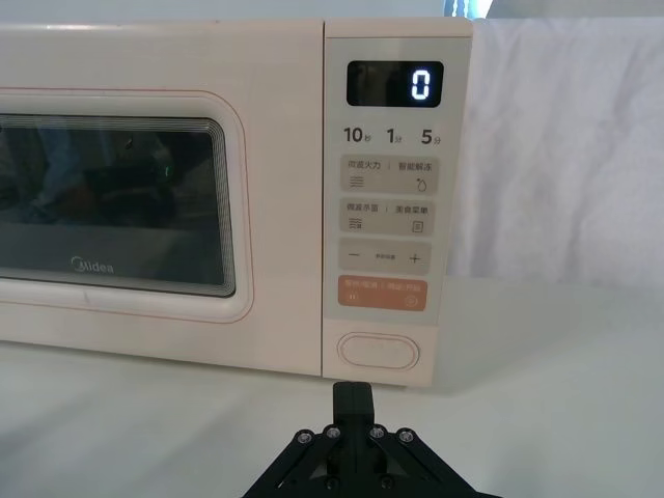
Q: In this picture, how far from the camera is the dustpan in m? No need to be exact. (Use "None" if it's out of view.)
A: None
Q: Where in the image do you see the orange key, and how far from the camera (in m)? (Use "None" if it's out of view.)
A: (383, 294), 0.27 metres
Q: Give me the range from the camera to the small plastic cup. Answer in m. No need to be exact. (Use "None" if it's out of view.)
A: None
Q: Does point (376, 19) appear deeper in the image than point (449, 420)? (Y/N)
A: N
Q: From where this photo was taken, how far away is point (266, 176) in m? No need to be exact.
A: 0.26
